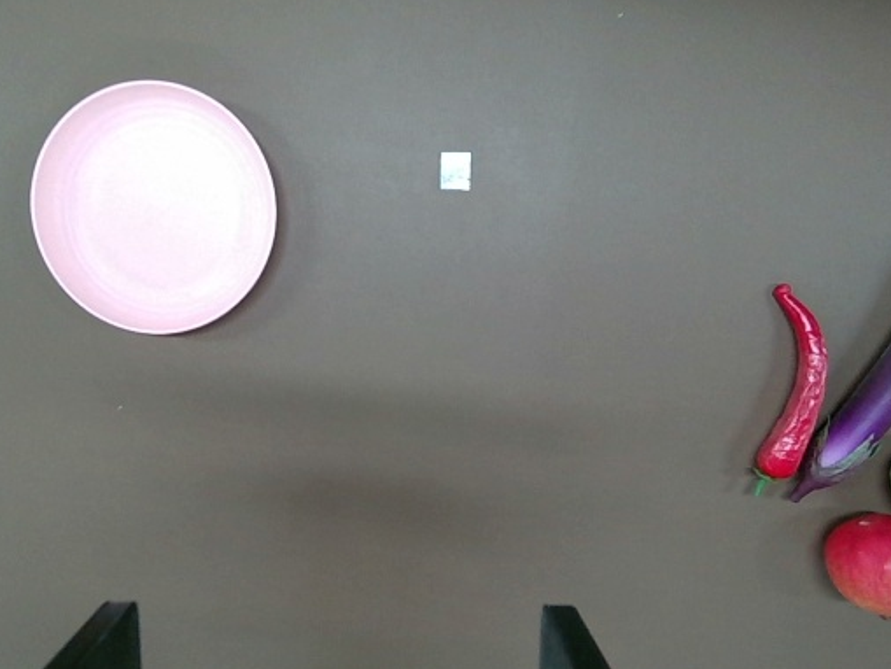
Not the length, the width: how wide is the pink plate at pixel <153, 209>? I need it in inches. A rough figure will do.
8 in
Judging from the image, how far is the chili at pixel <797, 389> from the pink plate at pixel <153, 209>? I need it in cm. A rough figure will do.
55 cm
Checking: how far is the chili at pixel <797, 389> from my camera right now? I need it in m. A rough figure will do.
0.55 m
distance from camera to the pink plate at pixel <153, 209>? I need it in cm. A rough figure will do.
56 cm
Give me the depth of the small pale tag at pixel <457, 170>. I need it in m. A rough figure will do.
0.55 m
